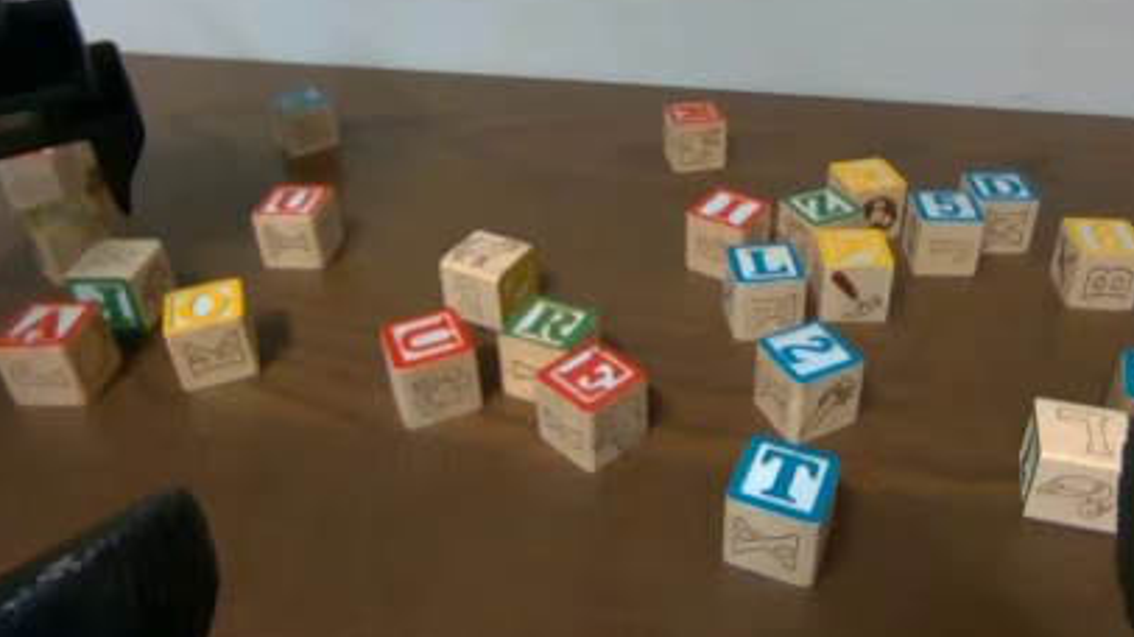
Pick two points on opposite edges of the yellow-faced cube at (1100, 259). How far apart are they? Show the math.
True size ≈ 4.0 cm
Opposite edges: (1100, 219), (1100, 308)
Size in pixels = 308 − 219 = 89 px
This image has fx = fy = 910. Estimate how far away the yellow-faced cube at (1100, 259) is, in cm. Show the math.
Distance = focal length × true size ÷ size in pixels = 910 × 4.0 ÷ 89 = 40.9 cm
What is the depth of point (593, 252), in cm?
45.3
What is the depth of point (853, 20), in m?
0.585
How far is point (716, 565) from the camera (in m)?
0.293
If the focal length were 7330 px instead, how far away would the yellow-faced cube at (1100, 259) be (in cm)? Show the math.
Distance = focal length × true size ÷ size in pixels = 7330 × 4.0 ÷ 89 = 329.4 cm
